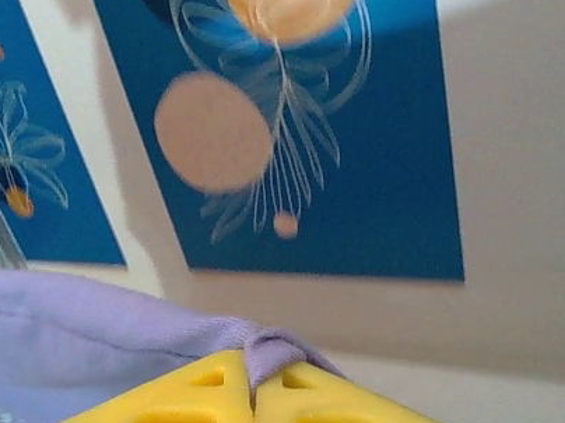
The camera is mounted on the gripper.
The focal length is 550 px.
1. Is distance camera to the point at (x=193, y=140) smaller than 1400 mm? Answer yes or no.
yes
2. Is distance camera to the point at (x=362, y=330) smaller than 500 mm? Answer yes or no.
no
3. Is distance camera to the point at (x=480, y=337) smaller than 500 mm? Answer yes or no.
no
